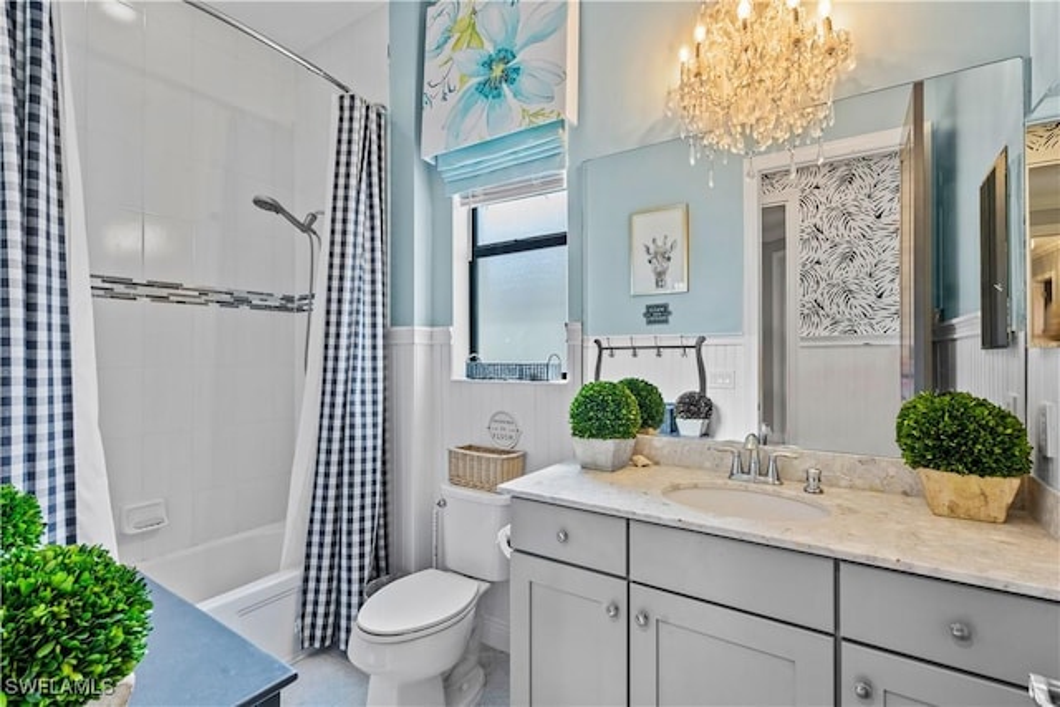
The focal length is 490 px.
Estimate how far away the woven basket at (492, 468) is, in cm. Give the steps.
Opposite edges: (448, 463), (525, 472)
True size ≈ 31.2 cm
Size in pixels = √((525 - 448)² + (472 - 463)²) = 78 px
Depth = focal length · true size / size in pixels = 490 · 31.2 / 78 = 196.0 cm
